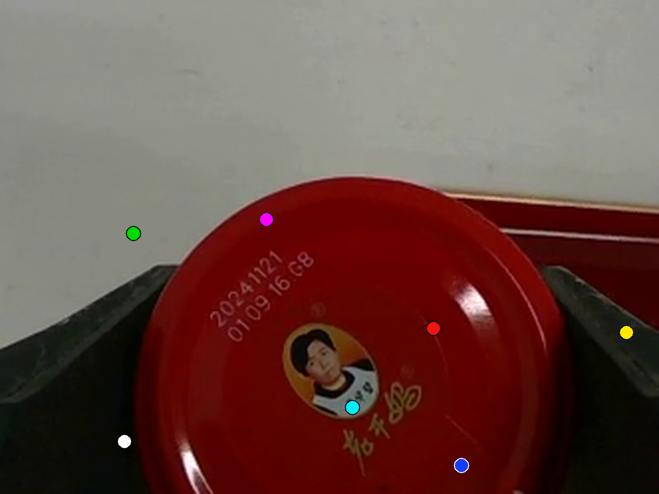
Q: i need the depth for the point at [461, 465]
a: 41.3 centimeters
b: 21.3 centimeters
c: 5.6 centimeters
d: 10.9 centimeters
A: d
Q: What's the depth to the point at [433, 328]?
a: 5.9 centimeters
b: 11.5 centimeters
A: b
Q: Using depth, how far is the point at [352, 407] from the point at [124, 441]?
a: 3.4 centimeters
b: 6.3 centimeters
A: a
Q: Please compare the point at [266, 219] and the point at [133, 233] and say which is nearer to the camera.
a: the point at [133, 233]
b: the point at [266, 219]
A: b
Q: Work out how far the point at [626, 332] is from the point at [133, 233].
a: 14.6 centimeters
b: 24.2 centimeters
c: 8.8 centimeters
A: b
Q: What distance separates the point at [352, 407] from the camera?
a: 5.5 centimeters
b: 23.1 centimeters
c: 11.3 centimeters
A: c
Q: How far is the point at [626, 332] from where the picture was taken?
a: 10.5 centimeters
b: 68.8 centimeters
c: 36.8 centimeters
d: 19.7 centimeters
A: a
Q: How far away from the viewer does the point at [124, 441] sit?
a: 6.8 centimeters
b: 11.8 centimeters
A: b
